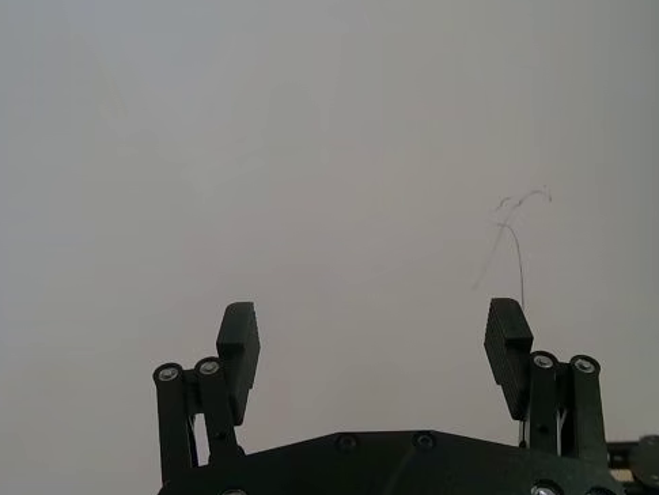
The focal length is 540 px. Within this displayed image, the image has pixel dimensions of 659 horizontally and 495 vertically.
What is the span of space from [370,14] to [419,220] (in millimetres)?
218

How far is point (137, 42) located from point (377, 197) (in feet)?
0.83

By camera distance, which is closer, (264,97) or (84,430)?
(84,430)

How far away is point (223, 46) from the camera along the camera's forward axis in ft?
1.52

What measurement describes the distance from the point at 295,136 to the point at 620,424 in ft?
2.04

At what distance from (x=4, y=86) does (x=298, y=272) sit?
256mm

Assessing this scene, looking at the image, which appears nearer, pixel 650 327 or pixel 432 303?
pixel 432 303

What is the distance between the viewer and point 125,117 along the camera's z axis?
414 mm

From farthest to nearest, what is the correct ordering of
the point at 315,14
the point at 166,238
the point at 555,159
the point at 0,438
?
the point at 555,159 → the point at 315,14 → the point at 166,238 → the point at 0,438

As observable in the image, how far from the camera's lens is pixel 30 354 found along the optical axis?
14.32 inches

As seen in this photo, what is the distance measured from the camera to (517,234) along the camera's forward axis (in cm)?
65.8

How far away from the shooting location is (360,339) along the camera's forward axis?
51.2cm

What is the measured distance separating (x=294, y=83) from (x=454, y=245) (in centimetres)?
24.7

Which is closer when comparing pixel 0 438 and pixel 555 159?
pixel 0 438

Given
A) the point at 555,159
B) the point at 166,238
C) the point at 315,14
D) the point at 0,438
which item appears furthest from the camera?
the point at 555,159

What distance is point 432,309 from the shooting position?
570 mm

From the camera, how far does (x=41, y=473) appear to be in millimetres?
357

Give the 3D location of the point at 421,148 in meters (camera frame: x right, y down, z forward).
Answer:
(0.100, -0.106, 0.580)

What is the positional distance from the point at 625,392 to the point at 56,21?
808 millimetres

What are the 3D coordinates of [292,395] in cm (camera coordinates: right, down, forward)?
(-3.2, 12.9, 46.5)

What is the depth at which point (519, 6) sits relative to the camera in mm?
693

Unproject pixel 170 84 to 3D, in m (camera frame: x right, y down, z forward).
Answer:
(-0.126, -0.129, 0.436)

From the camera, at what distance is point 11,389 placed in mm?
355
